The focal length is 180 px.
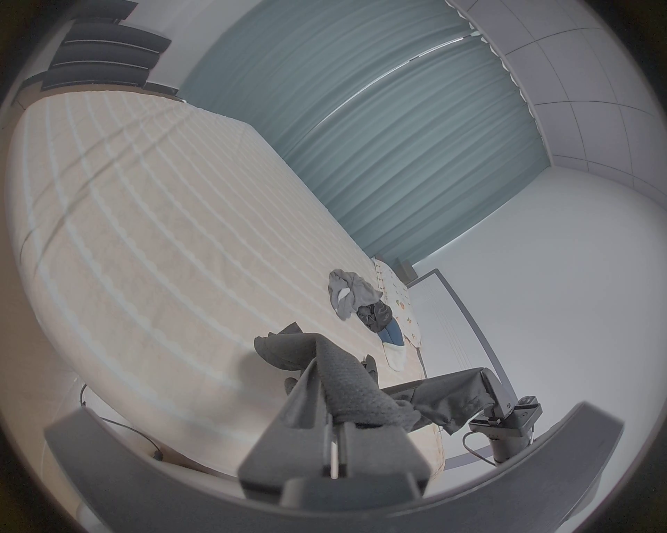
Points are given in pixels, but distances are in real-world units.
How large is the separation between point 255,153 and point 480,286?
1743 millimetres

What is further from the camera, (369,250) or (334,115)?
(369,250)

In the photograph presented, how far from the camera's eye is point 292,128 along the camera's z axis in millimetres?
1336

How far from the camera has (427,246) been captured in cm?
179.3

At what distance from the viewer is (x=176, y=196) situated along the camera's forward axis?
318 millimetres

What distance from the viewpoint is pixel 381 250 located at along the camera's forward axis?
187.0 centimetres

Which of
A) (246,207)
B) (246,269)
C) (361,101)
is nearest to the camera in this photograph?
(246,269)

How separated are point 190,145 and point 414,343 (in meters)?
1.530

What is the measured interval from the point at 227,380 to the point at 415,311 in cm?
144.2

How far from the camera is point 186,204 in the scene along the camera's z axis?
33.4 centimetres

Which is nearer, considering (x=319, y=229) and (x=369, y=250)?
(x=319, y=229)

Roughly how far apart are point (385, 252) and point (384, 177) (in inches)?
29.96

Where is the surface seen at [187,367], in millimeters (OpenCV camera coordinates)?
(-210, 148, 195)

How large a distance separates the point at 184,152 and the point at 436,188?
6.066ft

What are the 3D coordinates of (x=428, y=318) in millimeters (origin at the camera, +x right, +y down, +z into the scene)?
(737, 396, 1244)

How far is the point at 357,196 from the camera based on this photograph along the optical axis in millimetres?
1603

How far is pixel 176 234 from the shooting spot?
28.5 cm

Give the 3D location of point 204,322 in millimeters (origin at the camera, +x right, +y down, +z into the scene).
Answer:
(-215, 95, 255)

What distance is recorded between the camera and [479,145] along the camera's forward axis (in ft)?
3.949

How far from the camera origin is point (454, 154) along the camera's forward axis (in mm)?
1294

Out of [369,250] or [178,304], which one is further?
[369,250]

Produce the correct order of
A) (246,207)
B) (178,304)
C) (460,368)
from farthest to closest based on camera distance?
(460,368) > (246,207) > (178,304)

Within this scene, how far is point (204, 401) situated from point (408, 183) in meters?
1.845
